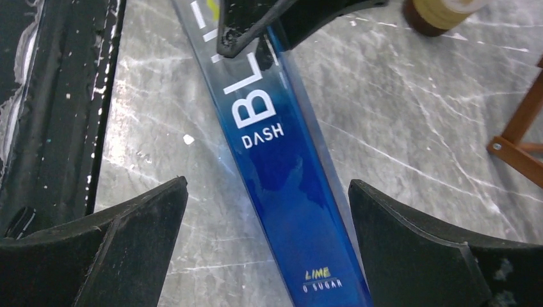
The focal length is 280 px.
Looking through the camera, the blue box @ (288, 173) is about 187 mm away.
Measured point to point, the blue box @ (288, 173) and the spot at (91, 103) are 197 mm apart.
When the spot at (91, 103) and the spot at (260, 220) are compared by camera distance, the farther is the spot at (91, 103).
